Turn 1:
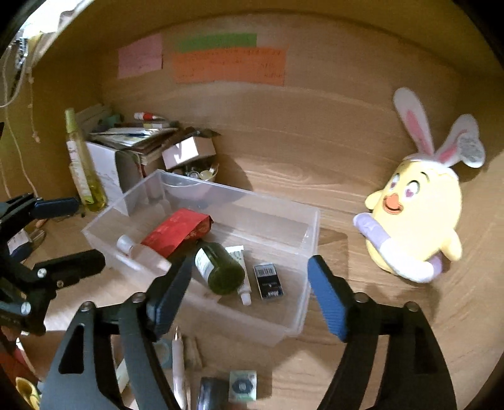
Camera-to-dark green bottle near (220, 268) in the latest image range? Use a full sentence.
The distance between the lens and the dark green bottle near (220, 268) in the latest image is 7.4 in.

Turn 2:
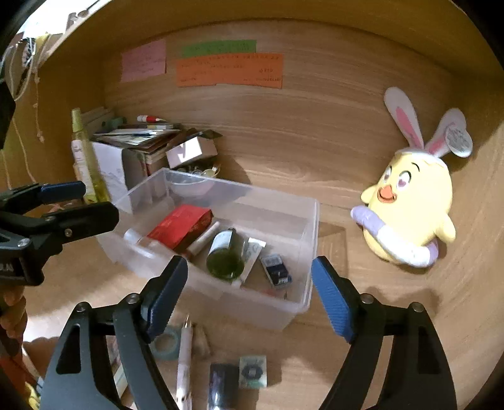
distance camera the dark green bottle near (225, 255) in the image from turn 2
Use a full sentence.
Relative to the camera, the dark green bottle near (225, 255) in the image from turn 2 sits at a depth of 7.9 in.

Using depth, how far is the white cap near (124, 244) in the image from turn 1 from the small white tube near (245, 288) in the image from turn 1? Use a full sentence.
A string stretched from the white cap near (124, 244) in the image from turn 1 to the small white tube near (245, 288) in the image from turn 1 would measure 6.1 in.

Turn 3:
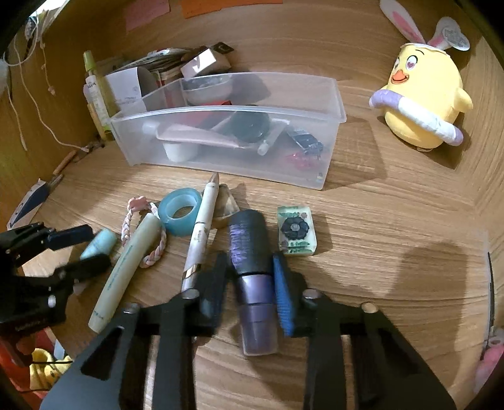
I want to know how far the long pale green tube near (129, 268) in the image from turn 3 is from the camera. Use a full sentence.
The distance between the camera and the long pale green tube near (129, 268) in the image from turn 3 comes out to 4.7 in.

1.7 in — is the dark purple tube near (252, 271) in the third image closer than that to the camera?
Nope.

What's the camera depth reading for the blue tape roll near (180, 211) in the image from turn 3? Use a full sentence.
The blue tape roll near (180, 211) in the image from turn 3 sits 6.6 in from the camera.

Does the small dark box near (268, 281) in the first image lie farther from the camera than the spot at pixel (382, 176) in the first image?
Nope.

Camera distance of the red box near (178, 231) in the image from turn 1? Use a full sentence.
The distance between the lens and the red box near (178, 231) in the image from turn 1 is 9.8 in.

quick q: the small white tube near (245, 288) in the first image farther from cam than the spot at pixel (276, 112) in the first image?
Nope.

